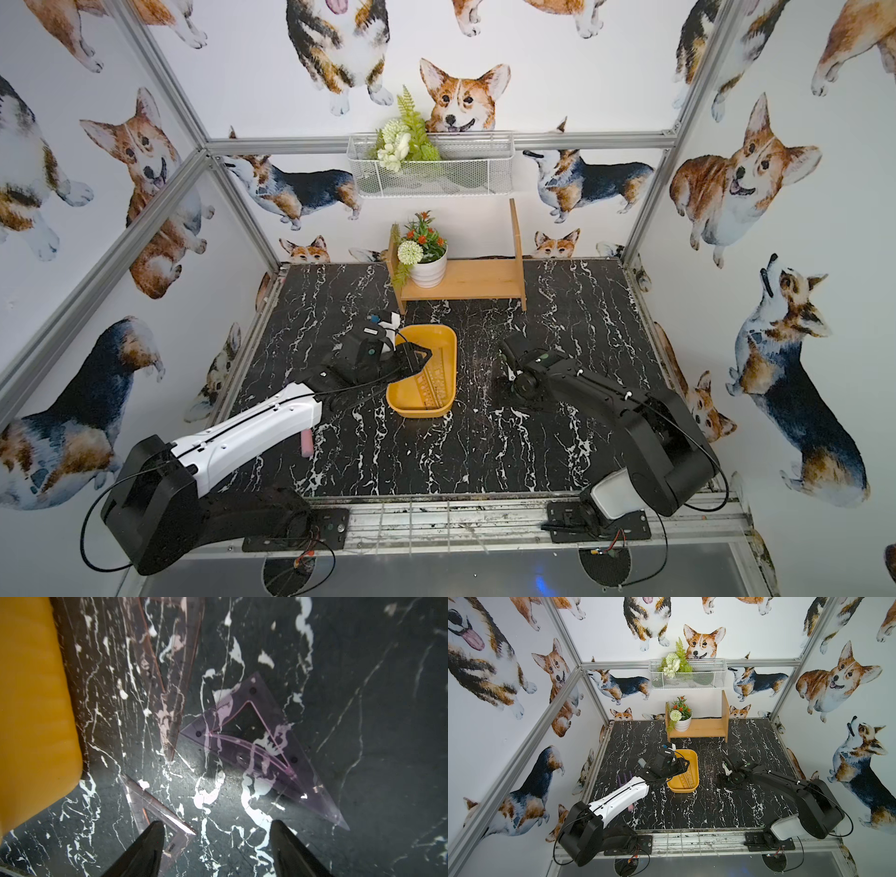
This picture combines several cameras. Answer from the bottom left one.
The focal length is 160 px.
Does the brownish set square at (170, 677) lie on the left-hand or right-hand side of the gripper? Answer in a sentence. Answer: To grasp the brownish set square at (170, 677), the jaws have to slide left.
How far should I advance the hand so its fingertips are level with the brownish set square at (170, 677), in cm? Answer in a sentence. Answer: The along-axis distance from the fingertips to the brownish set square at (170, 677) works out to 5.5 centimetres.
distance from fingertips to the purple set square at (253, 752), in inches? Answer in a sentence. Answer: Right now, the purple set square at (253, 752) is 2.0 inches from the gripper tips.
